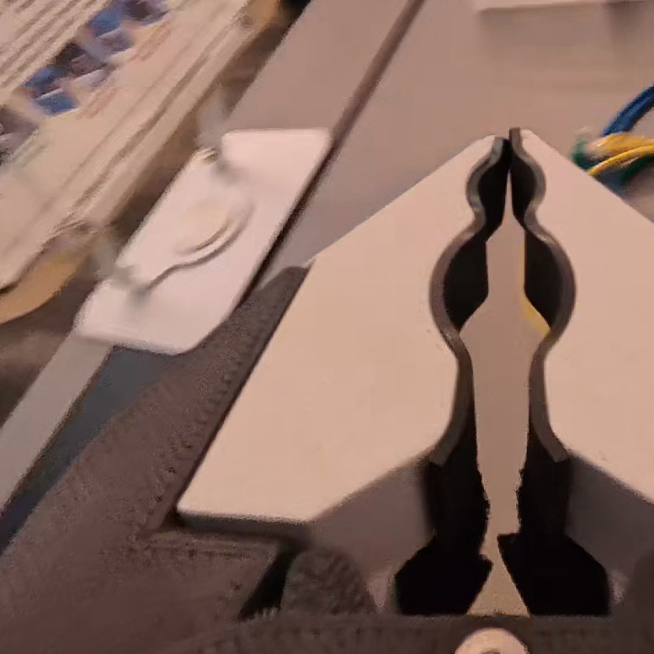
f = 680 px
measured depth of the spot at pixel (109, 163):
47.4 cm
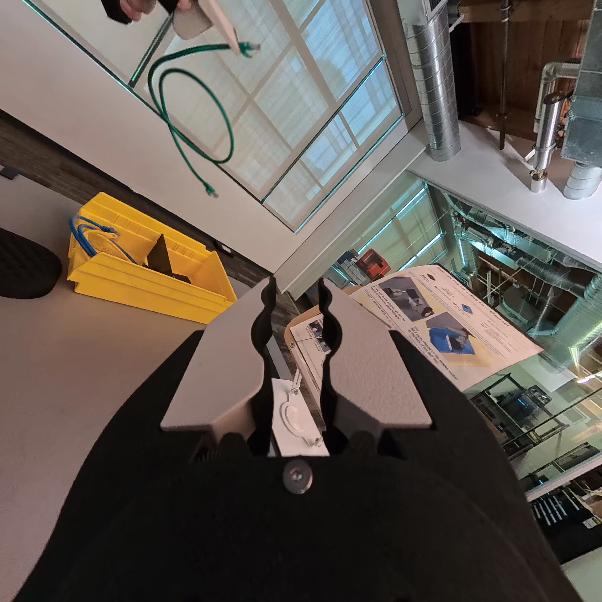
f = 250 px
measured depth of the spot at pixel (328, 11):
228.6 cm
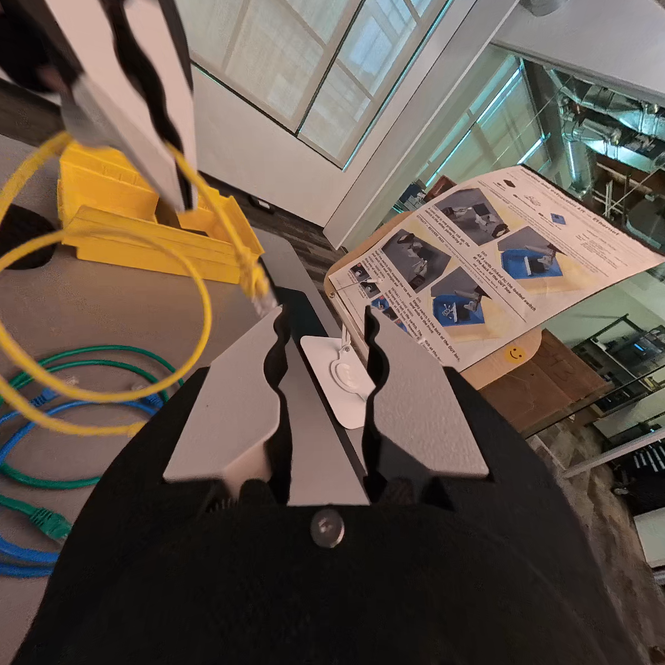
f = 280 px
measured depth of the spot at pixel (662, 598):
241.8 cm
